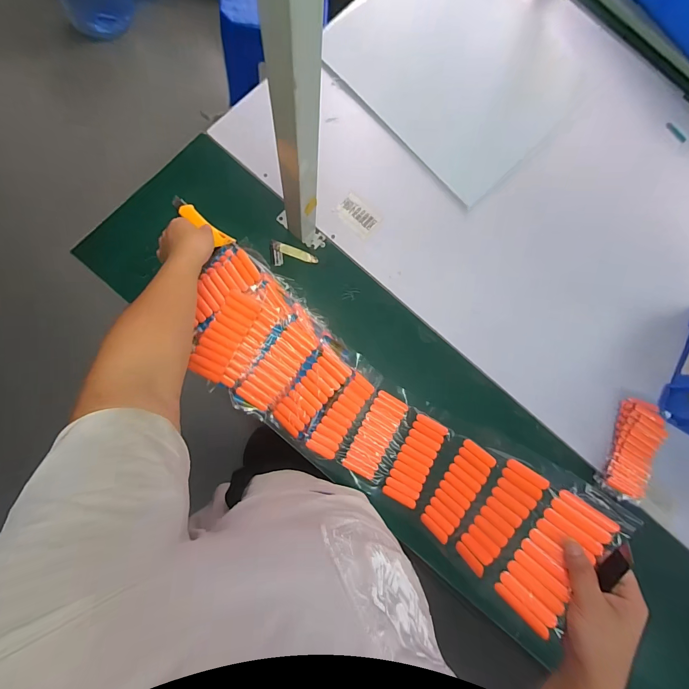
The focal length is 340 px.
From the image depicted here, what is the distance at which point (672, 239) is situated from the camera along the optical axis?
0.854m

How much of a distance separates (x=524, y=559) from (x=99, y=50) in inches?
99.67

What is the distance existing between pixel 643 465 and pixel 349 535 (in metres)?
0.687

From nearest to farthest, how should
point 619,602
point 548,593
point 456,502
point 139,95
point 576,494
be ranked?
point 619,602 → point 548,593 → point 576,494 → point 456,502 → point 139,95

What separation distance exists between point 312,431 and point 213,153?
1.997ft

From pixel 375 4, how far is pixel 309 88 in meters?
0.685

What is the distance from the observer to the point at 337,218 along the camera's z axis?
2.294ft

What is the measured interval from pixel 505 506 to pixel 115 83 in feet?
8.176

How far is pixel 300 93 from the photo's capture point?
0.340 m

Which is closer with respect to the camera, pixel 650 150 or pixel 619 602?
pixel 619 602

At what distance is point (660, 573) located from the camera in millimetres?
736

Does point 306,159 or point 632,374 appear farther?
point 632,374

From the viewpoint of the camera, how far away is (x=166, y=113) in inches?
76.91

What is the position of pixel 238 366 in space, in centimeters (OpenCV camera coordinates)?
(-18.1, 3.7, 57.6)

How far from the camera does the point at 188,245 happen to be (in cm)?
46.1

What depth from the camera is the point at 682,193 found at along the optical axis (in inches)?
33.43

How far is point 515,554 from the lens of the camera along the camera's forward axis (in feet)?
1.345

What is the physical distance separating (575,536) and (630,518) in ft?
0.208

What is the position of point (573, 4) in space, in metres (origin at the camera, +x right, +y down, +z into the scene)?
(0.575, -0.853, 0.846)

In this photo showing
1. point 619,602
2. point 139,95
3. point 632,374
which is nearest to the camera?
point 619,602

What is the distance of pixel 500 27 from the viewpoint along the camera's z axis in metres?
0.853

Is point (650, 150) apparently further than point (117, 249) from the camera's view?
Yes

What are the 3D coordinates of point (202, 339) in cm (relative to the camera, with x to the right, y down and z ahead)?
(-24.0, -0.9, 57.0)
